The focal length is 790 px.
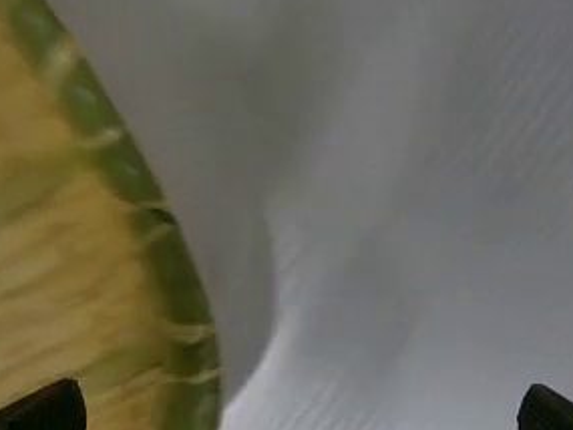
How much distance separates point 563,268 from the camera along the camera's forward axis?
0.18 meters

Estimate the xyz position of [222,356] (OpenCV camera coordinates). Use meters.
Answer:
(-0.015, 0.034, 0.188)

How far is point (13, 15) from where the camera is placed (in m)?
0.15

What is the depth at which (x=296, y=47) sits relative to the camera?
0.569ft

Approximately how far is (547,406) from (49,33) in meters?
0.11

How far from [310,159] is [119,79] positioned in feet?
0.15

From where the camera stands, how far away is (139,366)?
17.1 centimetres

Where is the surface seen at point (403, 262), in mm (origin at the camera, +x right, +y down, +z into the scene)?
(27, 11, 180)

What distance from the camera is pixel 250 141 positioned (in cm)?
17.8

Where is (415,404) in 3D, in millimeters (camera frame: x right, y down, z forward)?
(31, 46, 185)

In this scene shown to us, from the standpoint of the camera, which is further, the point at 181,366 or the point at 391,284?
the point at 391,284

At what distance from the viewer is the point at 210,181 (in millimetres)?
180

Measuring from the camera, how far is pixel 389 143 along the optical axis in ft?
0.57

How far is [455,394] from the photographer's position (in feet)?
0.60

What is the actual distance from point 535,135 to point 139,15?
0.09m

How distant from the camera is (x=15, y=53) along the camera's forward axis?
0.584ft

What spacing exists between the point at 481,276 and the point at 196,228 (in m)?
0.07

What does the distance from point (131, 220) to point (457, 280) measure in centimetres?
7.4

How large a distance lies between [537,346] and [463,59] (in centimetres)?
6.8

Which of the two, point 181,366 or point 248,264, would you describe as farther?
point 248,264
